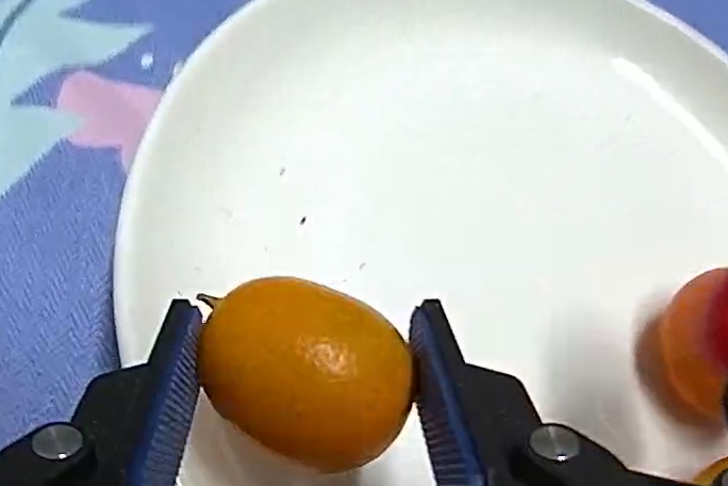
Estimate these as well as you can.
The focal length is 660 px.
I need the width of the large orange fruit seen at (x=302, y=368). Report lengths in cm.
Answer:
I'd estimate 3.8cm.
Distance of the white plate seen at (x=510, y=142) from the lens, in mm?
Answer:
216mm.
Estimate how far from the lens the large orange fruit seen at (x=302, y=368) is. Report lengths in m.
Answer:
0.101m or so.
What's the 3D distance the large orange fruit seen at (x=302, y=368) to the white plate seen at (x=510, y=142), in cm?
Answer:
Just about 14.0cm.
